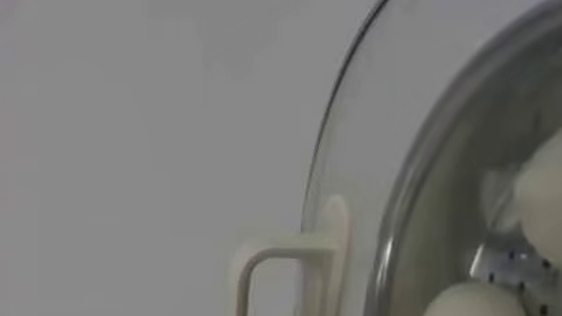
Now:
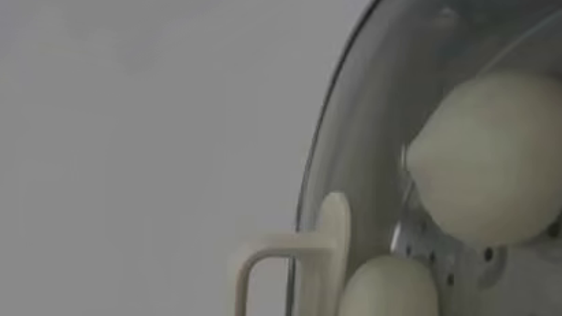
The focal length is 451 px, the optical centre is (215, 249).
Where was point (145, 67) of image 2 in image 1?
[223, 94]
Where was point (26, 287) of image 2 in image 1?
[99, 299]
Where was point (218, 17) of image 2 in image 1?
[293, 48]
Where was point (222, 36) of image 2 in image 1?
[297, 66]
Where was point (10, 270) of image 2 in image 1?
[85, 281]
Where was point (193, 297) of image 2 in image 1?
[256, 315]
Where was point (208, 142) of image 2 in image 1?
[279, 167]
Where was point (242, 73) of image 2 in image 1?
[315, 101]
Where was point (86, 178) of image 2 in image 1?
[161, 197]
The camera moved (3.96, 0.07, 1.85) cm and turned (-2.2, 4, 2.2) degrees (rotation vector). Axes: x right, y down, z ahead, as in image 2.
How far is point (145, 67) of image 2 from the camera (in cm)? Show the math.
In image 1: (223, 94)
Lens distortion: small
With the camera's turn undone = (223, 94) rotated by (2.2, -4, -2.2) degrees = (185, 75)
Parallax in x = 185 - 145 = 40 px
Pixels from centre = 185 - 215 = -30 px
Depth = (focal length * move right - pixels from centre * move ahead) / parallax = (451 * 3.96 - (-30) * 1.85) / 40 = (1785.96 - (-55.5)) / 40 = 1841.46 / 40 = 46.0 cm
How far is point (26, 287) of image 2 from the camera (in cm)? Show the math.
In image 1: (99, 299)
Lens distortion: small
With the camera's turn undone = (99, 299) rotated by (2.2, -4, -2.2) degrees = (67, 287)
Parallax in x = 67 - 26 = 41 px
Pixels from centre = 67 - 215 = -148 px
Depth = (focal length * move right - pixels from centre * move ahead) / parallax = (451 * 3.96 - (-148) * 1.85) / 41 = (1785.96 - (-273.8)) / 41 = 2059.76 / 41 = 50.2 cm
